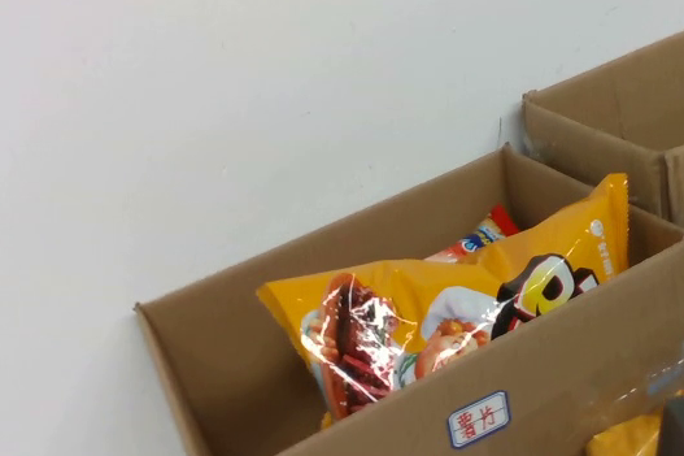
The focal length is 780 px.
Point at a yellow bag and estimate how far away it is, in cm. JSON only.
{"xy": [378, 325], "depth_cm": 44.2}
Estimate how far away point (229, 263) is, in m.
0.576
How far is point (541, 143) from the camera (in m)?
0.617
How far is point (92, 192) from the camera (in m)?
0.517
